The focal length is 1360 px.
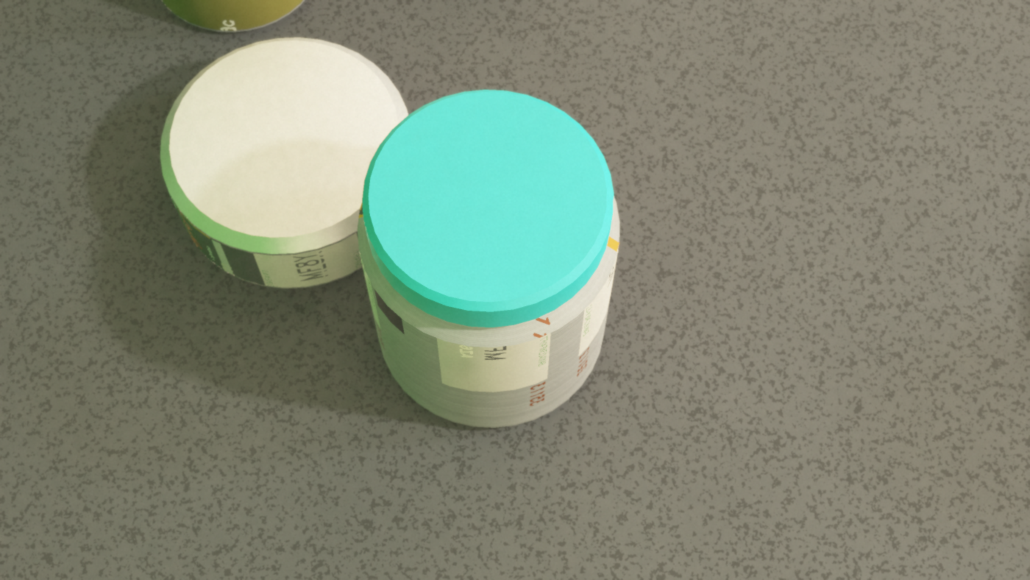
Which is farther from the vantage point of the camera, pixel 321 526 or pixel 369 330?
pixel 369 330

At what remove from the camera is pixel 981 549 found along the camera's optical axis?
43.7cm

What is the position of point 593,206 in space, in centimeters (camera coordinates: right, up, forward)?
(2.2, 2.3, 38.0)

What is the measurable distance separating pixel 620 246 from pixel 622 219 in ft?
0.036

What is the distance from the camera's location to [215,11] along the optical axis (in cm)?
50.2

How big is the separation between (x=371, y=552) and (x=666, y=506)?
0.315 feet

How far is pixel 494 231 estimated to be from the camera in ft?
1.236

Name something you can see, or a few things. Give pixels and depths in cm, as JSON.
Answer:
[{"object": "jar", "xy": [488, 255], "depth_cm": 37.4}]

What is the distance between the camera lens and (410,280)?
37.1 cm

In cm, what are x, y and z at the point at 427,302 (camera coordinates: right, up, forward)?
(-2.4, -0.3, 37.3)

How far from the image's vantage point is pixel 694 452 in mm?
450

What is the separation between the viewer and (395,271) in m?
0.373

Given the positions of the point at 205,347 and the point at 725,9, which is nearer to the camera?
the point at 205,347

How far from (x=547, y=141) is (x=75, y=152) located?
20.1cm

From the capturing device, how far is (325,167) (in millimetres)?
454

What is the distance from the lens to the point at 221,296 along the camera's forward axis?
1.551 feet

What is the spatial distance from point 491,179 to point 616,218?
41mm
